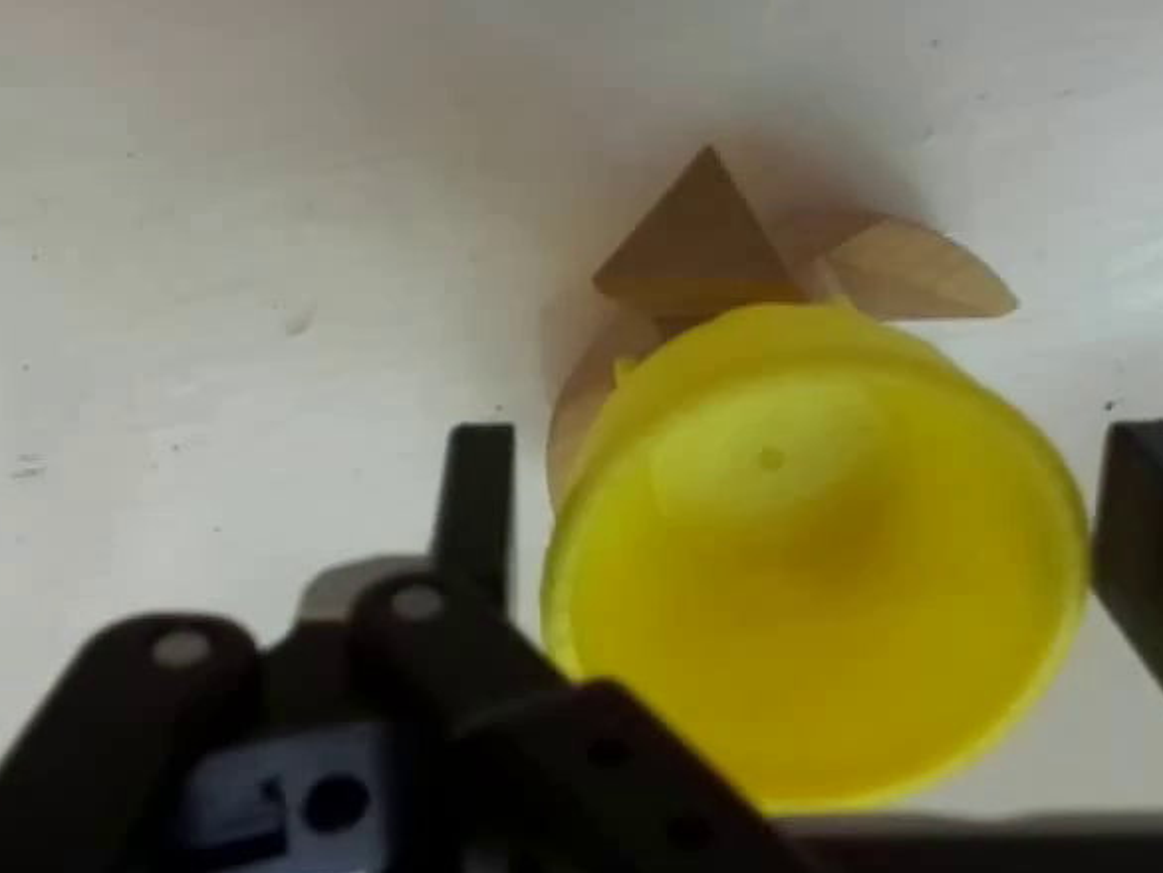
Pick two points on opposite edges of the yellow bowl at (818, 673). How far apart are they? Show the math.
Physical size ≈ 5.8 cm
Edge pixels: (606, 410), (1030, 706)
Size in pixels = sqrt((1030 - 606)^2 + (706 - 410)^2) = 517 px
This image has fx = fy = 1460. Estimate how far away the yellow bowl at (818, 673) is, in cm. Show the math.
Distance = focal length * physical size / size in pixels = 1460 * 5.8 / 517 = 16.4 cm
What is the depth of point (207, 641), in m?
0.113
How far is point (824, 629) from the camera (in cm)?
17.8
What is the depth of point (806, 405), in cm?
18.1
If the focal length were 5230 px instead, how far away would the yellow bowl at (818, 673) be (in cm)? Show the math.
Distance = focal length * physical size / size in pixels = 5230 * 5.8 / 517 = 58.7 cm
